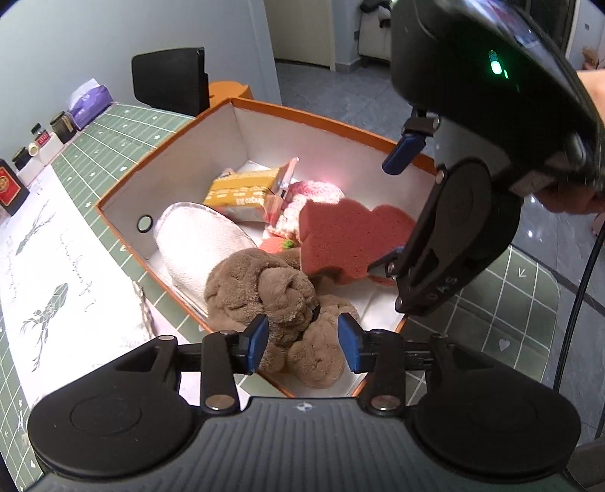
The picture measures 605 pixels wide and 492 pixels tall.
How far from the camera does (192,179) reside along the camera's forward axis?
1.095ft

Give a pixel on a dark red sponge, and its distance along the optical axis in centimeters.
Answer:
(352, 238), 24.2 centimeters

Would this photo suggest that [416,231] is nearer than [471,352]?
No

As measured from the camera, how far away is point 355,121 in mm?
1672

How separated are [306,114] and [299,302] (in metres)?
0.193

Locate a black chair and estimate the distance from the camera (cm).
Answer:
[170, 80], 55.2 cm

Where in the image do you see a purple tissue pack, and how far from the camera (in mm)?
(91, 100), 611 mm

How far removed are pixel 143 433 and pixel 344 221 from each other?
0.737 feet

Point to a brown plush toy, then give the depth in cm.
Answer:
(261, 288), 19.3 cm

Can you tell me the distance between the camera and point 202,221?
11.15 inches

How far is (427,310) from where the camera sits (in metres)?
0.138

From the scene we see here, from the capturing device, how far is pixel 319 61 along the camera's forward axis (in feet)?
7.038

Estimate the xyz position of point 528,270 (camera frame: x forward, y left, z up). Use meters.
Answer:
(0.268, -0.277, -0.021)

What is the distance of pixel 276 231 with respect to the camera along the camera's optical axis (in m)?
0.289

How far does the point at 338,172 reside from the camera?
1.026 ft

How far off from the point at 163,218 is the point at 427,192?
0.883 ft

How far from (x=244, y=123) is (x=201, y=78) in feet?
0.974

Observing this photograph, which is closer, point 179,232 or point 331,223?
point 331,223

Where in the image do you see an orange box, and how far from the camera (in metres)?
(325, 121), 0.261 metres

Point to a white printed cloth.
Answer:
(49, 273)

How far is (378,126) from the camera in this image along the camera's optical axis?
163.5 cm

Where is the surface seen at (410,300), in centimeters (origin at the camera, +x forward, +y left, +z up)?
(13.8, -5.4, -2.5)

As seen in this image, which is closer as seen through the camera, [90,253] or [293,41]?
[90,253]
